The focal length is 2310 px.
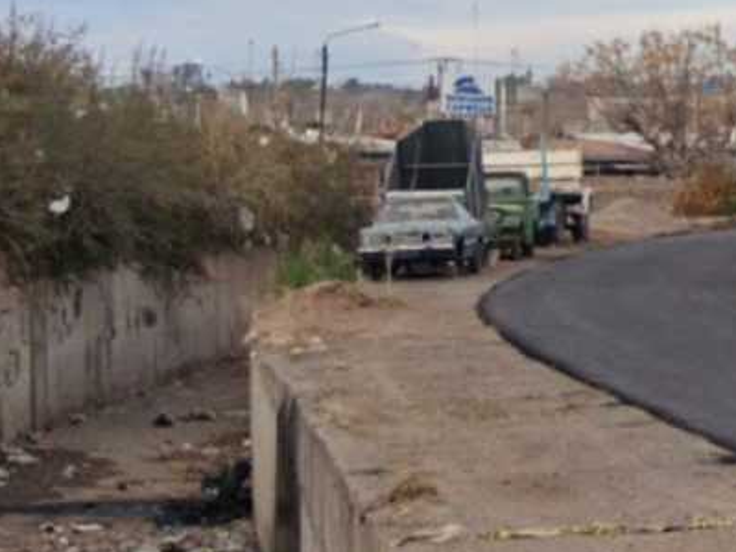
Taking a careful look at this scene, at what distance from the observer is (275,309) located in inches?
1323

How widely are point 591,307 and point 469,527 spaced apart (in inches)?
789

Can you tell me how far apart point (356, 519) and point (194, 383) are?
29252 millimetres

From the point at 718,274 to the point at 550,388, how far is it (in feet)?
69.8

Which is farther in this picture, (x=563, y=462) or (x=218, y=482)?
(x=218, y=482)

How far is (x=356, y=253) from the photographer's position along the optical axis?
46.0 metres

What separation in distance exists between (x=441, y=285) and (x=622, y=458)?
25.3 m

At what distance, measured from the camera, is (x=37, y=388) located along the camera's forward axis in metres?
34.3

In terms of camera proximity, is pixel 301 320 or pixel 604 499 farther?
pixel 301 320

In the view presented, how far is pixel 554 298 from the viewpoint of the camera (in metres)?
34.9

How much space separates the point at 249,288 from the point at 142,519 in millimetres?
24062

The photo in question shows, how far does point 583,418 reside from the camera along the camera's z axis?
18.5 metres

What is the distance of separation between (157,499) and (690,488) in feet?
46.9

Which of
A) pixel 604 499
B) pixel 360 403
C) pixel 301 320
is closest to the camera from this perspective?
pixel 604 499

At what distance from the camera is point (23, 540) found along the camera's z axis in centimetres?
2419

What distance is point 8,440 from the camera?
103 ft

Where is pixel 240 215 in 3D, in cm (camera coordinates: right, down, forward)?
(-263, -126, 4833)

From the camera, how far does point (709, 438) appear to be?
54.9ft

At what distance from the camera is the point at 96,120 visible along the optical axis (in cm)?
3962

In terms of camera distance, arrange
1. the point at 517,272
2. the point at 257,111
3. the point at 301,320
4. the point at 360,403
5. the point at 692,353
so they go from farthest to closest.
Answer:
the point at 257,111 → the point at 517,272 → the point at 301,320 → the point at 692,353 → the point at 360,403

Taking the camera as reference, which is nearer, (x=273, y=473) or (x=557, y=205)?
(x=273, y=473)

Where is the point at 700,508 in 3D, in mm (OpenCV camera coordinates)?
(1896, 1331, 13136)

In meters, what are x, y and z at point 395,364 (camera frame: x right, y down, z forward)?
(0.29, 0.92, 24.16)
